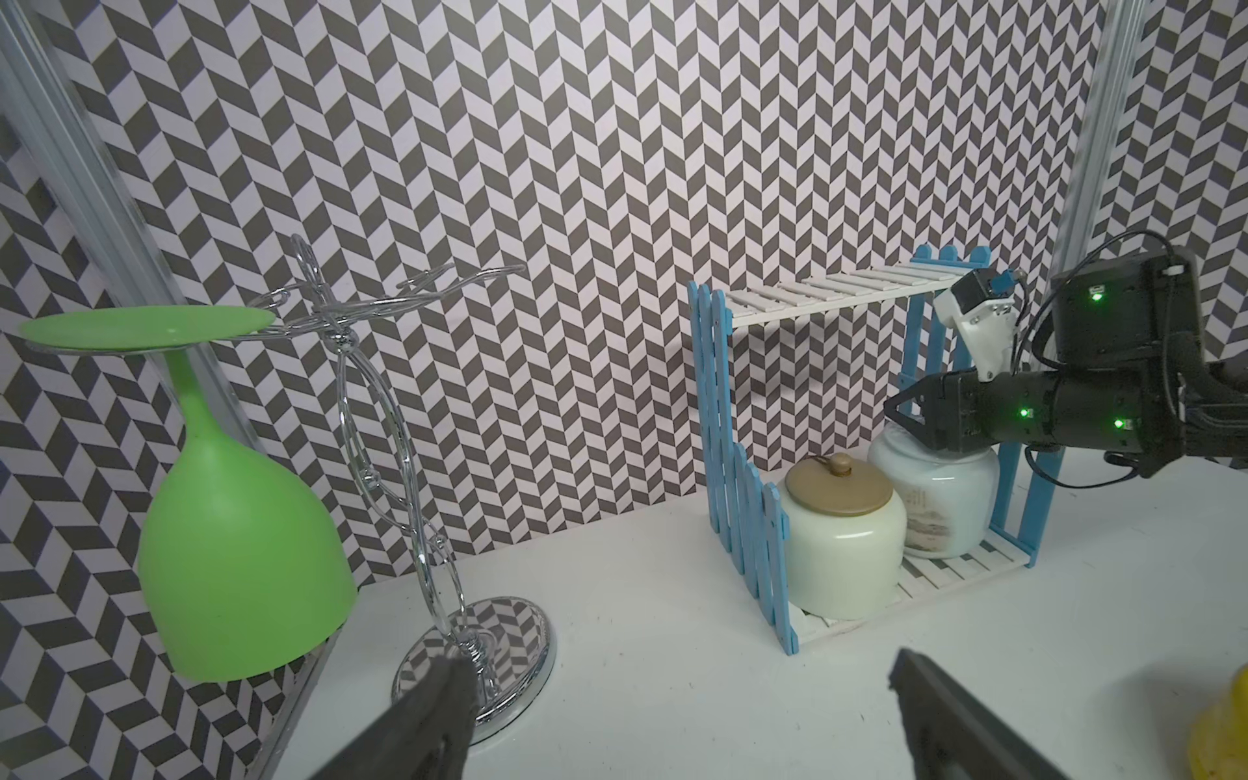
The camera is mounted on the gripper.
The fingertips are 279 millimetres off the table.
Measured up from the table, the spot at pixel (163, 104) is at 482 millimetres.
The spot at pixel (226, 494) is 260 millimetres above the table.
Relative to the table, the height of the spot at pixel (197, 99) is 484 millimetres.
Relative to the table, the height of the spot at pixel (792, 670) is 0 millimetres.
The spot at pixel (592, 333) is 232 millimetres above the table.
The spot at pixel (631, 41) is 511 millimetres above the table.
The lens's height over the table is 365 millimetres.
